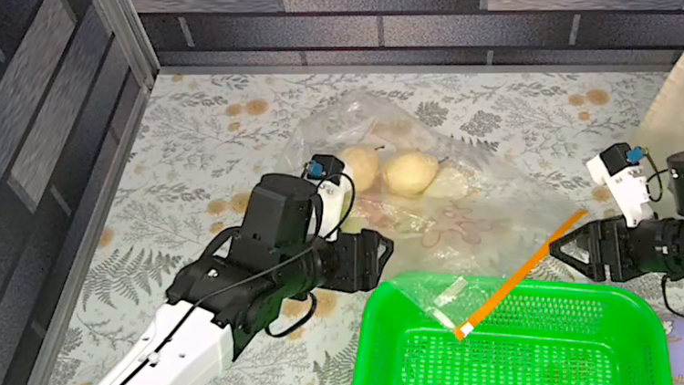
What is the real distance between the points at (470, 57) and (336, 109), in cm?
28.4
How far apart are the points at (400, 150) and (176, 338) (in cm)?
62.0
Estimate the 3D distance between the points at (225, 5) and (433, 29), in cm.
37.0
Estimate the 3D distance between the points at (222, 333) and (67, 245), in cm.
61.8
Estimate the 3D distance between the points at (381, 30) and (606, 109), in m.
0.43
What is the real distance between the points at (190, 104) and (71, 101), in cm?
20.4
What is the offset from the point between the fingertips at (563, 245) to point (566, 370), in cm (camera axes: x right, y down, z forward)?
2.0, 17.9, 7.5
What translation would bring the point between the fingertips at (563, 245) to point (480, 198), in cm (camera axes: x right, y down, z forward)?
-8.3, -3.3, 24.2
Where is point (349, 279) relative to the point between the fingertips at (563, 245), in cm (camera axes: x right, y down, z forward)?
-24.8, 2.1, -8.7
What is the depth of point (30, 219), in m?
0.92
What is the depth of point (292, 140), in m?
1.01
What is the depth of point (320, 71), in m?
1.25
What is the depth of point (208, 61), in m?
1.27
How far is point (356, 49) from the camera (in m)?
1.25
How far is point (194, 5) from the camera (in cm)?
115.8
